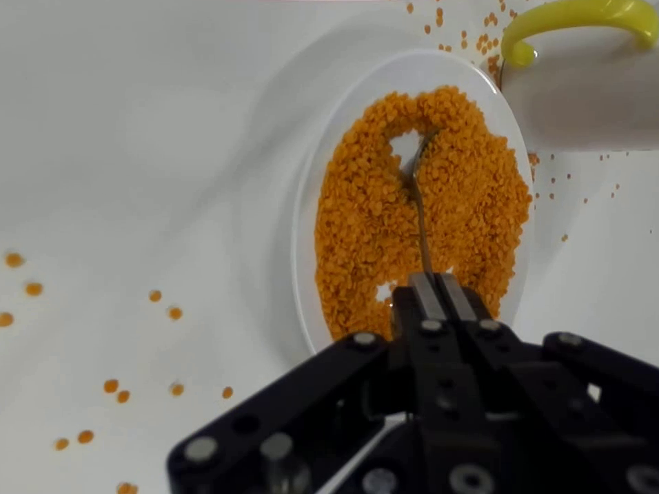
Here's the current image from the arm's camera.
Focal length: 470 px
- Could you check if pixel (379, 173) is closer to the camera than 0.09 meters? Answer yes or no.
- no
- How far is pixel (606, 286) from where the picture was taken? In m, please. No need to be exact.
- about 0.43 meters
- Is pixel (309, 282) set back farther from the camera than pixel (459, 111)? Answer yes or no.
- no
